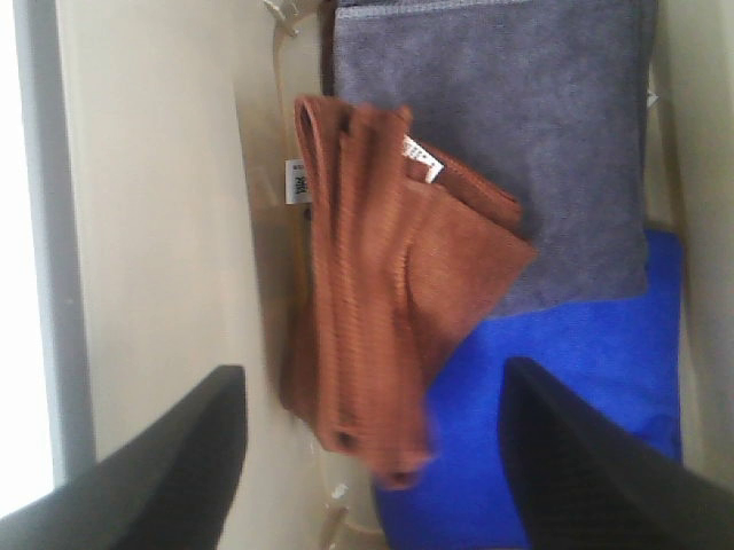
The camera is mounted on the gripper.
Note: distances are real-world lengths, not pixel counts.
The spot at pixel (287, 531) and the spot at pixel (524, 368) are 0.242 m apart.
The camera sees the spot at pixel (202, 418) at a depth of 0.093 m.
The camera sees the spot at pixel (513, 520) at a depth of 0.321 m.
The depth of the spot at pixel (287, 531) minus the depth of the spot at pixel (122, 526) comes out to 0.242 m.
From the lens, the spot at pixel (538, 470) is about 0.099 m away.
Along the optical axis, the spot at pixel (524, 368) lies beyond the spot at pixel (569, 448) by 0.024 m.
